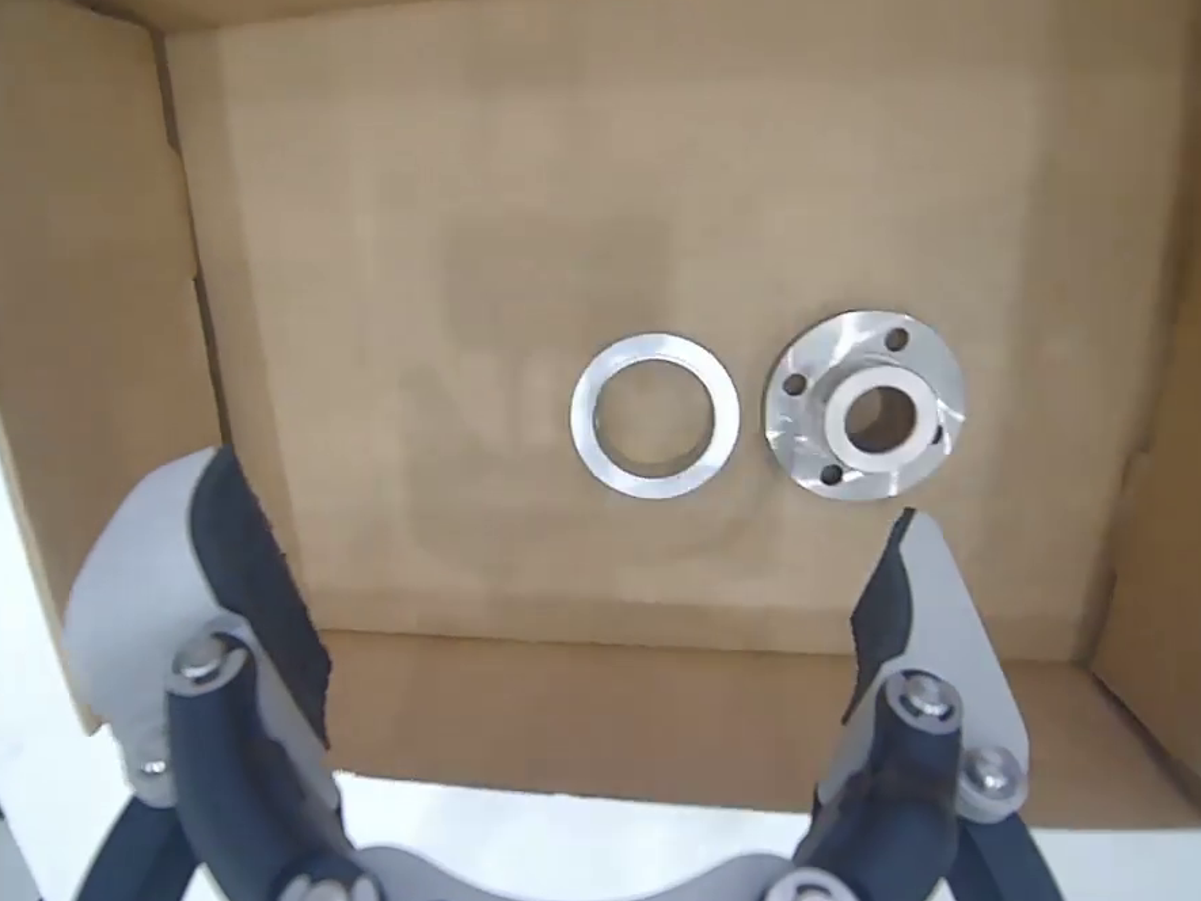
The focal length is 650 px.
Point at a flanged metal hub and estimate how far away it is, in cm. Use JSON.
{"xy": [866, 407], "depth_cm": 18.5}
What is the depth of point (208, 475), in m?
0.095
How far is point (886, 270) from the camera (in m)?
0.179
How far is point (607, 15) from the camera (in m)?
0.171
